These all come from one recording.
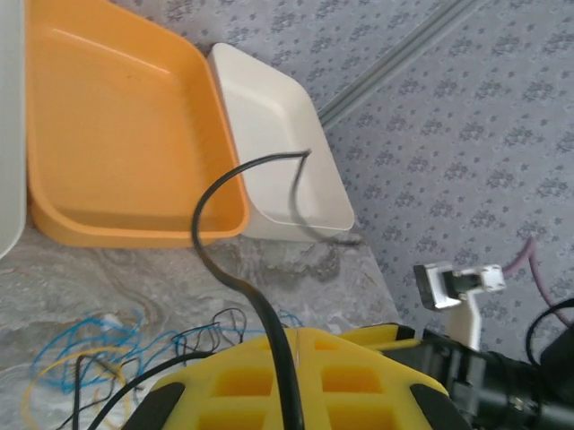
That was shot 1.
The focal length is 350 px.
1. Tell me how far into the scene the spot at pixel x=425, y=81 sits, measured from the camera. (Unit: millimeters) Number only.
796
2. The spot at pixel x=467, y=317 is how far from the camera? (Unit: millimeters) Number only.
279
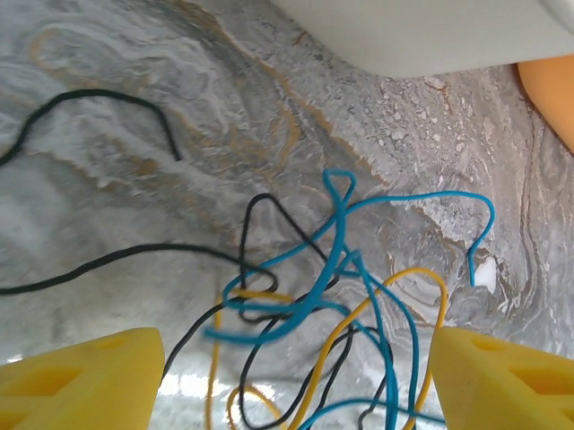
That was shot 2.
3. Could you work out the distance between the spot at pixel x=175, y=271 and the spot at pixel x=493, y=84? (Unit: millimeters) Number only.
163
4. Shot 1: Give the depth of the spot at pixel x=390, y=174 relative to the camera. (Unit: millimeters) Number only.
854
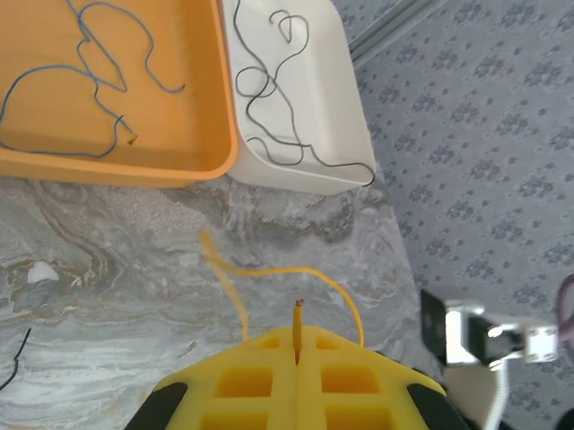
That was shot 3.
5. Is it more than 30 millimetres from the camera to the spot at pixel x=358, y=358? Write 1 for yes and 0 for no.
1
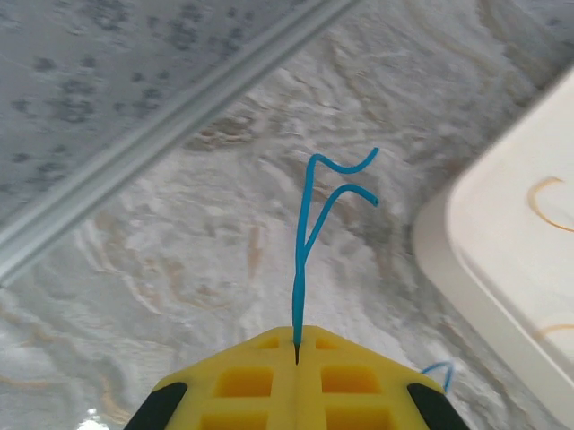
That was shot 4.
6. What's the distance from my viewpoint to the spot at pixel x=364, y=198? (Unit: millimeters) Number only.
327
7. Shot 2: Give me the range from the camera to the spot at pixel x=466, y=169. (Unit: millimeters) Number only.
165
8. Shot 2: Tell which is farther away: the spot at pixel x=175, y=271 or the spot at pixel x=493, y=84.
spot at pixel x=493, y=84
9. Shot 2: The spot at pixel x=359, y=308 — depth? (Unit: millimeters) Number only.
147
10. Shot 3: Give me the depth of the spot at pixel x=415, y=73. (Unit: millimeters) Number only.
727
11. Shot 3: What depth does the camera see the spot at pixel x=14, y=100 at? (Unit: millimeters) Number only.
309
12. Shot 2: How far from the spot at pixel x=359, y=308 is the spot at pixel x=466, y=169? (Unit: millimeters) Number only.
83
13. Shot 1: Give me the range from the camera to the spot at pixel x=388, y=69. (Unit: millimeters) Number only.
838
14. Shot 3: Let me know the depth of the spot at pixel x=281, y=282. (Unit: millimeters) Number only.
457
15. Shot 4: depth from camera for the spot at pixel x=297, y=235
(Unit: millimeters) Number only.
304
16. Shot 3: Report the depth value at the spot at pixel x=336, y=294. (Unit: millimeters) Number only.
519
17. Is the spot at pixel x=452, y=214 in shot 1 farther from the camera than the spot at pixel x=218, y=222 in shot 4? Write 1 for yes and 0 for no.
1
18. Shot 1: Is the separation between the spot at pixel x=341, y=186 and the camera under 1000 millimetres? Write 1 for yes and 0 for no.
1
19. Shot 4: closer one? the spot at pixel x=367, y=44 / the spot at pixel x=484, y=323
spot at pixel x=484, y=323
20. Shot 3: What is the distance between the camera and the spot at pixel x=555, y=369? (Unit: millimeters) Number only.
572
